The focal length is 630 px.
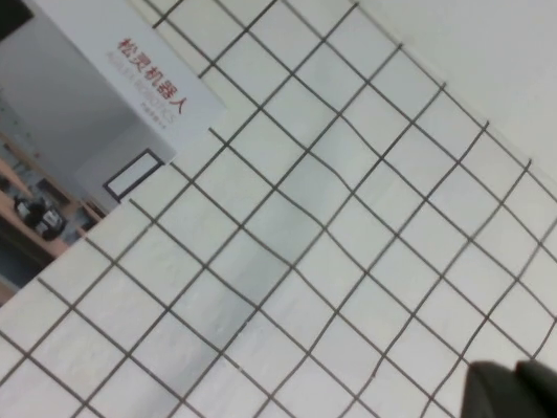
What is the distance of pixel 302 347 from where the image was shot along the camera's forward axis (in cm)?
44.6

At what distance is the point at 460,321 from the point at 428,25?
227 millimetres

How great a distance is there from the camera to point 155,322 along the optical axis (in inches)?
16.65

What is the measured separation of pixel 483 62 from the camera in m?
0.49

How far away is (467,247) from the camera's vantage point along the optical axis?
51.0cm

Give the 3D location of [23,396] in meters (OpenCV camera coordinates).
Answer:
(-0.158, 0.116, 0.387)

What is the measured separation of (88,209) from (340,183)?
18.8 cm

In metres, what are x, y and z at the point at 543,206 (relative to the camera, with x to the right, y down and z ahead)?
(0.220, -0.001, 0.539)

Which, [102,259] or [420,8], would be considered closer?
[102,259]

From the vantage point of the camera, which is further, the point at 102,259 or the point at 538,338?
the point at 538,338

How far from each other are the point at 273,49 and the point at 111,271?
21.3cm

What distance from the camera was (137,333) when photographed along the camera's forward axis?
417mm

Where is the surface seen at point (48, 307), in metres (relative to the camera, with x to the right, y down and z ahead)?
(-0.148, 0.063, 0.404)

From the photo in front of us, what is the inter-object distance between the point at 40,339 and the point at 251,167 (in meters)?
0.19

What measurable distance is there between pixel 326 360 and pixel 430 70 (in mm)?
253

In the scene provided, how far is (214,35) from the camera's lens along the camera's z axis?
490 millimetres

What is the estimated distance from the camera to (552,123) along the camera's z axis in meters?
0.50

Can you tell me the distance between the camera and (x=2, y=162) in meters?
0.41

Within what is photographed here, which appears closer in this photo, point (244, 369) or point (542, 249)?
point (244, 369)

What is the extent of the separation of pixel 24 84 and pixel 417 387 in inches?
13.81

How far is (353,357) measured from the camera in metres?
0.46
